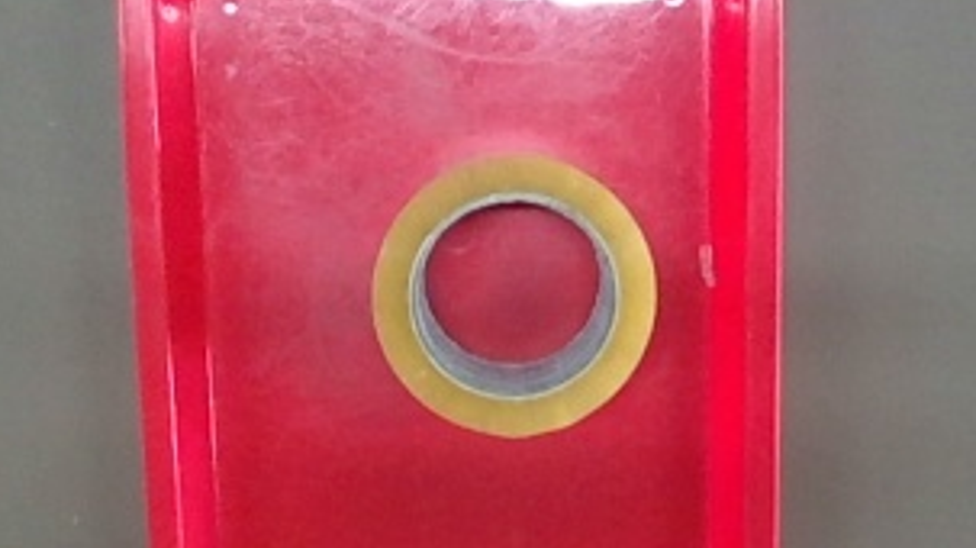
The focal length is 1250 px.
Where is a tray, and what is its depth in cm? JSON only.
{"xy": [262, 433], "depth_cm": 55.1}
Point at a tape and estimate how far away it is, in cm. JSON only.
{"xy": [513, 294], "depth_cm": 54.3}
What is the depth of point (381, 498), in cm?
55.5
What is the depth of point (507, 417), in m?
0.50
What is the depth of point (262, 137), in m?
0.53
